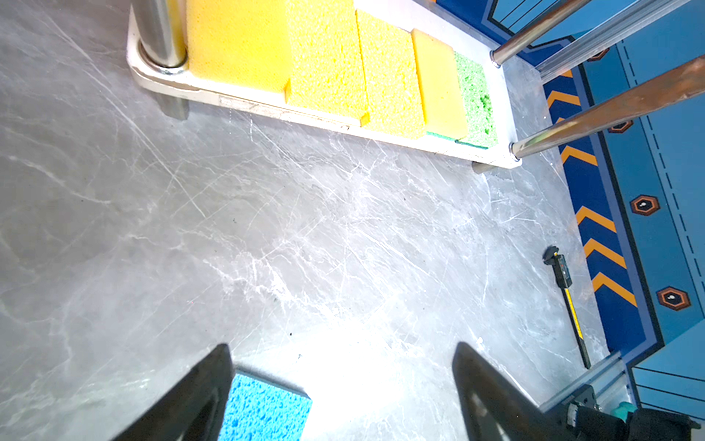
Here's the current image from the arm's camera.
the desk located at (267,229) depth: 248 millimetres
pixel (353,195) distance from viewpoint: 305 millimetres
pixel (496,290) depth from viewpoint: 412 millimetres
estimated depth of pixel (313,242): 268 millimetres
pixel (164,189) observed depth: 213 millimetres
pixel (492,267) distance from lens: 418 millimetres
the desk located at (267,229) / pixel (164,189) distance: 92 millimetres
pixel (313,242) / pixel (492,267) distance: 328 millimetres
